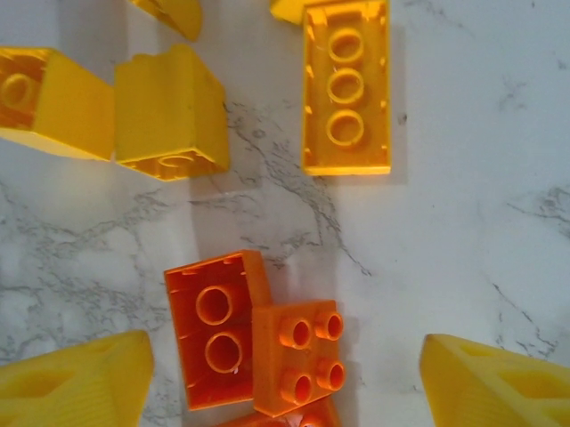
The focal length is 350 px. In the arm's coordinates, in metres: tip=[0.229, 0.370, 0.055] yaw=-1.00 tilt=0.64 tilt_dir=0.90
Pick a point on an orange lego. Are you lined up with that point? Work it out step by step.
Orange lego: at (299, 369)
Going straight down, the gripper lands at: (297, 342)
Error right in the image ≈ 0.000 m
Error up in the image ≈ -0.008 m
Image right, in the arm's axes = (cos(yaw), sin(yaw)) = (cos(-1.00), sin(-1.00)) = (0.540, -0.841)
Image up, in the arm's axes = (-sin(yaw), cos(yaw)) = (0.841, 0.540)
Move = error right · image right + error up · image up = 0.000 · (0.540, -0.841) + (-0.008) · (0.841, 0.540) = (-0.007, -0.004) m
New position = tip + move = (0.229, 0.370) + (-0.007, -0.004) = (0.222, 0.366) m
Length of the move = √((-0.007)² + (-0.004)²) = 0.008 m
Lined up (within 0.02 m)? 0.008 < 0.02, so yes
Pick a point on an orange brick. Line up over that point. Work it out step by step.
Orange brick: at (319, 414)
Going straight down, the gripper lands at: (297, 342)
Error right in the image ≈ 0.003 m
Error up in the image ≈ -0.026 m
Image right, in the arm's axes = (cos(yaw), sin(yaw)) = (cos(-1.00), sin(-1.00)) = (0.540, -0.841)
Image up, in the arm's axes = (-sin(yaw), cos(yaw)) = (0.841, 0.540)
Move = error right · image right + error up · image up = 0.003 · (0.540, -0.841) + (-0.026) · (0.841, 0.540) = (-0.020, -0.017) m
New position = tip + move = (0.229, 0.370) + (-0.020, -0.017) = (0.209, 0.353) m
Length of the move = √((-0.020)² + (-0.017)²) = 0.026 m
Lined up to begin with (within 0.02 m)? 0.026 ≥ 0.02, so no
